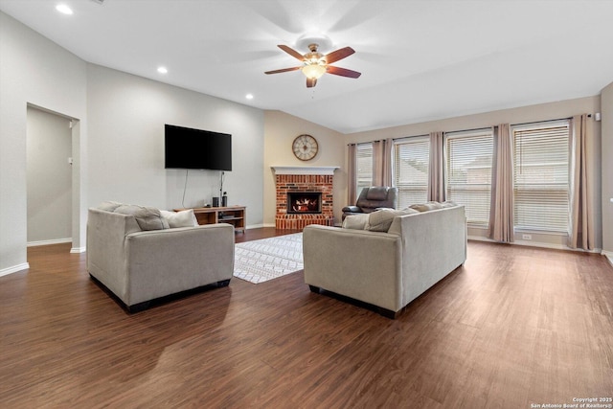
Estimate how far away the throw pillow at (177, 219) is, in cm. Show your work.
Edge pixels: (160, 211), (198, 225)
Actual span ~ 39.9 cm
Span in the image = sqrt((198 - 160)**2 + (225 - 211)**2) = 40 px
Focal length ~ 270 px
Distance from the camera = focal length * actual span / span in the image = 270 * 39.9 / 40 = 269.3 cm
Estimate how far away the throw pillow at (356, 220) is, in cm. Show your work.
Edge pixels: (342, 221), (367, 223)
Actual span ~ 22.2 cm
Span in the image = sqrt((367 - 342)**2 + (223 - 221)**2) = 25 px
Distance from the camera = focal length * actual span / span in the image = 270 * 22.2 / 25 = 239.8 cm
